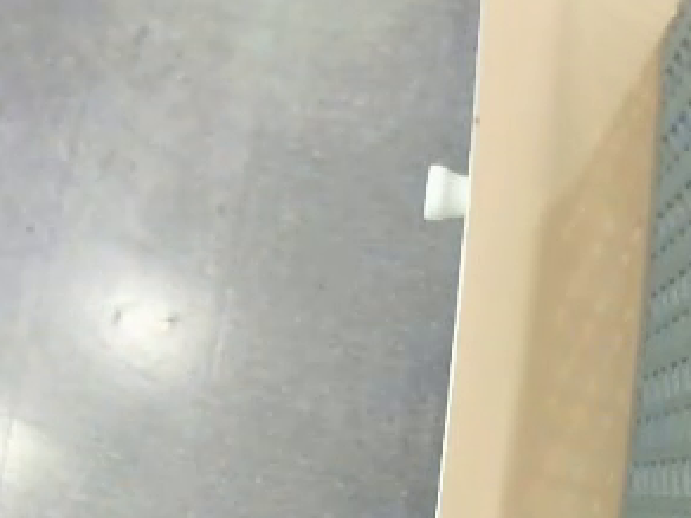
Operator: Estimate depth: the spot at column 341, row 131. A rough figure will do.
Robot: about 1243 millimetres
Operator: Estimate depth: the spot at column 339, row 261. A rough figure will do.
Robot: about 1192 millimetres
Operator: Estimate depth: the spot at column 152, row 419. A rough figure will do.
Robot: about 1148 millimetres
